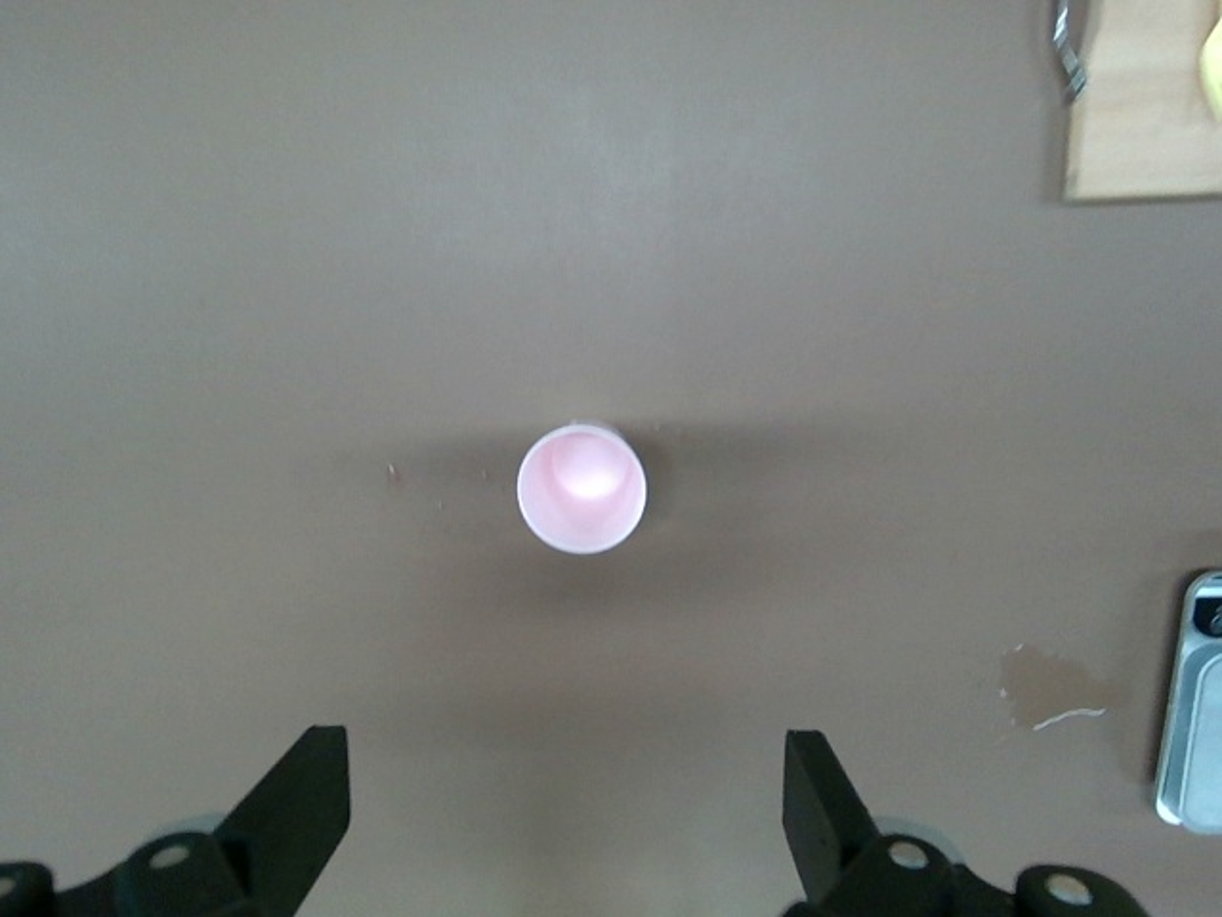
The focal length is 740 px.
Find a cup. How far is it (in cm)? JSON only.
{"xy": [581, 490], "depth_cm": 51.4}
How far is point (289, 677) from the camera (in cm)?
55.6
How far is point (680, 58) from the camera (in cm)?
45.7
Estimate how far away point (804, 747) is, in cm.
14.0
